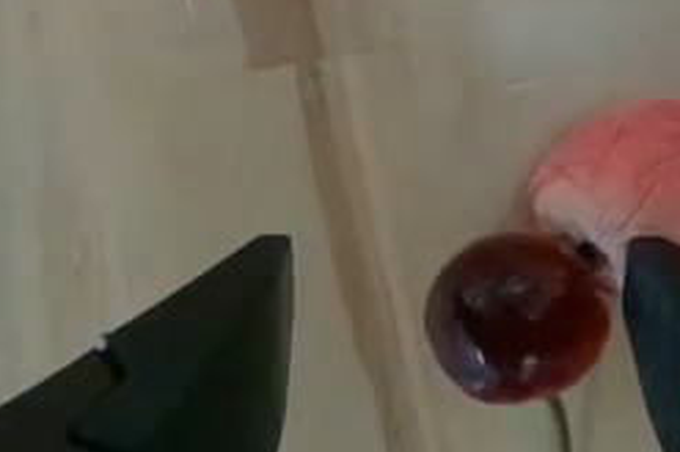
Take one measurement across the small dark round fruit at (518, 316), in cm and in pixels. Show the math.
Physical span ~ 2.1 cm
Opposite edges: (518, 235), (518, 401)
Span in pixels = 401 - 235 = 166 px
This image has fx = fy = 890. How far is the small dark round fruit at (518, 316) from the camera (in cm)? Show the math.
Depth = focal length * physical span / span in pixels = 890 * 2.1 / 166 = 11.3 cm
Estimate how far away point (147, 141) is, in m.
0.121
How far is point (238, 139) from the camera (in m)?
0.121
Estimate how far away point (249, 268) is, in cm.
9.5
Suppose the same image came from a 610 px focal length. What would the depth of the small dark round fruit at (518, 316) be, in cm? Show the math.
Depth = focal length * physical span / span in pixels = 610 * 2.1 / 166 = 7.7 cm
